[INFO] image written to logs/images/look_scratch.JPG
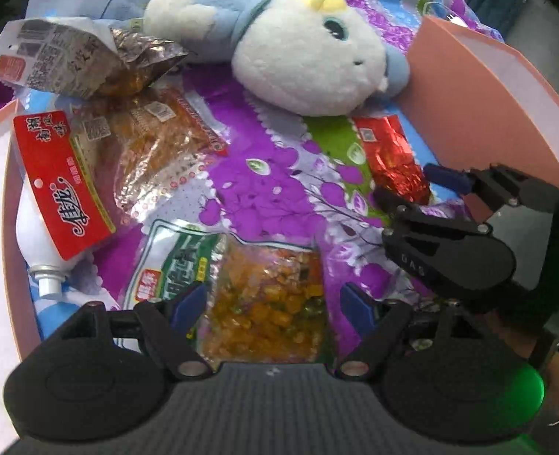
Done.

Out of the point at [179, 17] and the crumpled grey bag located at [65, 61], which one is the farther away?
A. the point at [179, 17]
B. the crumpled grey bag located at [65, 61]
A. the point at [179, 17]
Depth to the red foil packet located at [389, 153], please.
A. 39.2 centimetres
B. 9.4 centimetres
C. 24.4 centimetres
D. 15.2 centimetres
C. 24.4 centimetres
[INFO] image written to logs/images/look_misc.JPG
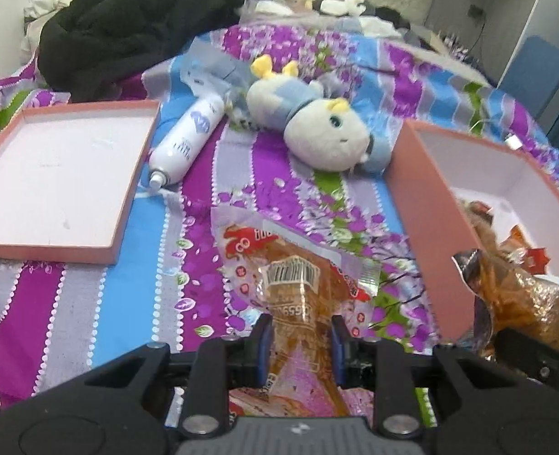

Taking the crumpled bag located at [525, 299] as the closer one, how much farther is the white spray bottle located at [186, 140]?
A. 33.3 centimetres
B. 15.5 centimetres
A. 33.3 centimetres
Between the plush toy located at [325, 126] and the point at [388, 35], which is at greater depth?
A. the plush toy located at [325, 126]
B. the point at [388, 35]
B. the point at [388, 35]
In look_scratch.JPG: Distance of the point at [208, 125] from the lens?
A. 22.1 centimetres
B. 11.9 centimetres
A. 22.1 centimetres
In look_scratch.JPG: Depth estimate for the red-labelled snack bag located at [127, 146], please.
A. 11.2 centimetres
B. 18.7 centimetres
B. 18.7 centimetres
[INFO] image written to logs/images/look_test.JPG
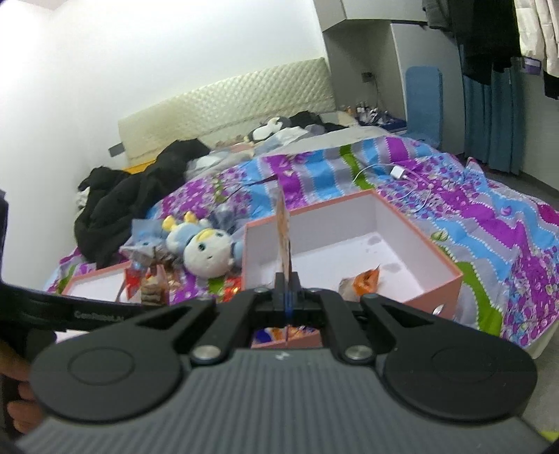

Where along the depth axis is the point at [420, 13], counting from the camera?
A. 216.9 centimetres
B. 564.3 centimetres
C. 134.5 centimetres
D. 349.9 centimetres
C. 134.5 centimetres
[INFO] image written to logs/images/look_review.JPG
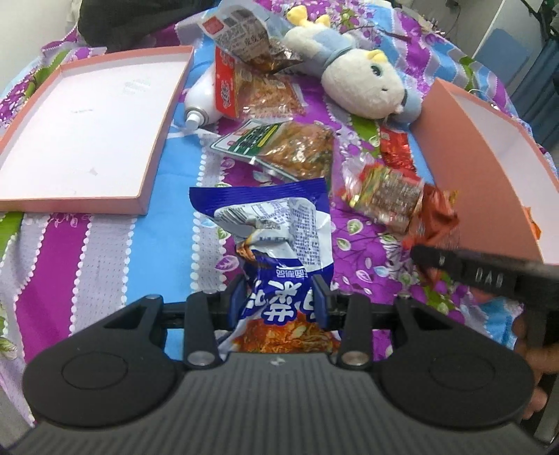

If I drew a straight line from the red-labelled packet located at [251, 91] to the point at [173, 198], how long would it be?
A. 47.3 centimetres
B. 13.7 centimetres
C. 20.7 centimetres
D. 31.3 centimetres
C. 20.7 centimetres
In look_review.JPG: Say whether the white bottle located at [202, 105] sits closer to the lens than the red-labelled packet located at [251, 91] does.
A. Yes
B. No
A. Yes
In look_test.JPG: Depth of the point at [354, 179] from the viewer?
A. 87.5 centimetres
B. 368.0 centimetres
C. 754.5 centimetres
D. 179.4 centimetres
A. 87.5 centimetres
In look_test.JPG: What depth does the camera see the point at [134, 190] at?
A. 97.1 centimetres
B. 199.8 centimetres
A. 97.1 centimetres
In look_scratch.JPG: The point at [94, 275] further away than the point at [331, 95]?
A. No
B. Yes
A. No
